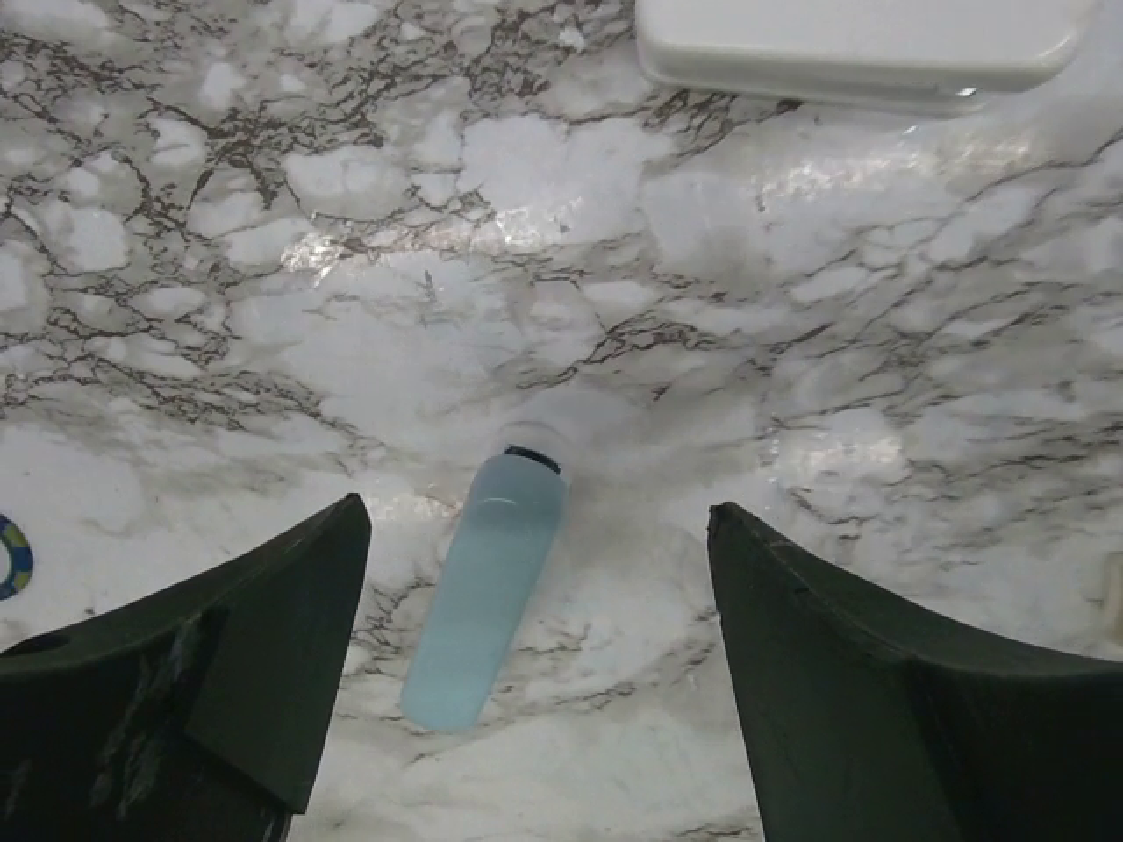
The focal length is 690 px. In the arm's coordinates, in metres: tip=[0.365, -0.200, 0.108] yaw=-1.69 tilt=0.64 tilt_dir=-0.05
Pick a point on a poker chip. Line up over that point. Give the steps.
Poker chip: pixel (21, 562)
Where the gripper would land: (561, 423)
Error right in the image ≈ -0.212 m
Error up in the image ≈ -0.059 m
Image right, in the arm's axes = (cos(yaw), sin(yaw)) = (cos(-1.69), sin(-1.69)) = (-0.119, -0.993)
Image up, in the arm's axes = (-sin(yaw), cos(yaw)) = (0.993, -0.119)
Move = error right × image right + error up × image up = -0.212 × (-0.119, -0.993) + (-0.059) × (0.993, -0.119) = (-0.033, 0.218) m
Goal = tip + move = (0.365, -0.200) + (-0.033, 0.218) = (0.332, 0.018) m
Length of the move = √((-0.033)² + 0.218²) = 0.220 m
Lined up before moving (within 0.02 m)? 0.220 ≥ 0.02, so no
